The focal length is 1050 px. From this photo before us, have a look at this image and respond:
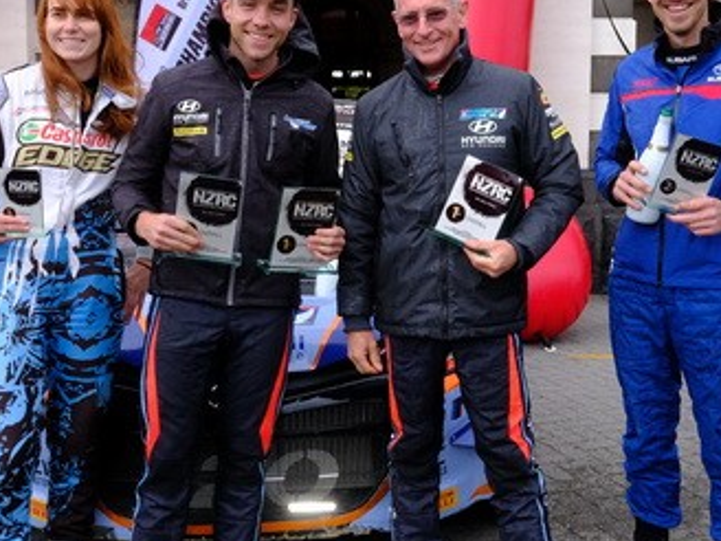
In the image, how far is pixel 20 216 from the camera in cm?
299

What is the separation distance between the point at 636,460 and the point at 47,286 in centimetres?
190

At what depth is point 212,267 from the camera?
9.97 feet

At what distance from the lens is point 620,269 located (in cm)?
334

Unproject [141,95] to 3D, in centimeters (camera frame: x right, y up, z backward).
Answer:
(-68, 54, -324)

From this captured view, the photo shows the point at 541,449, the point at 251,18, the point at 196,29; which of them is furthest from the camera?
the point at 196,29

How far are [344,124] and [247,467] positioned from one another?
79.2 inches

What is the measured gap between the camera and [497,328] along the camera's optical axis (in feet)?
9.90

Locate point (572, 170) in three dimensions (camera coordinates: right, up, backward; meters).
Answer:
(0.64, 0.30, -3.14)

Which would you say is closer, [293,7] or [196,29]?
[293,7]

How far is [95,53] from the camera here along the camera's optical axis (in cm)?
311

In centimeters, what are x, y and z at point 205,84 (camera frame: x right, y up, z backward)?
(-46, 55, -307)

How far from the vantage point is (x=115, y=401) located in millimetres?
3331

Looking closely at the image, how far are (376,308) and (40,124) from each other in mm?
1127

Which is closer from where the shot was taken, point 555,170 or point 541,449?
point 555,170

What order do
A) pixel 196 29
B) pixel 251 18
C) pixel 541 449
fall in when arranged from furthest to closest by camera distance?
pixel 196 29
pixel 541 449
pixel 251 18

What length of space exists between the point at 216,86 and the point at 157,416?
98cm

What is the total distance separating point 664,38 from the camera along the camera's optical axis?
127 inches

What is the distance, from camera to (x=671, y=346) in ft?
10.7

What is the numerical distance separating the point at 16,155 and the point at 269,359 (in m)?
0.94

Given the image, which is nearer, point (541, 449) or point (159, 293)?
point (159, 293)

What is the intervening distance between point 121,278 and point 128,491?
0.71 meters

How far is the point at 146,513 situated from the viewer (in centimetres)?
312
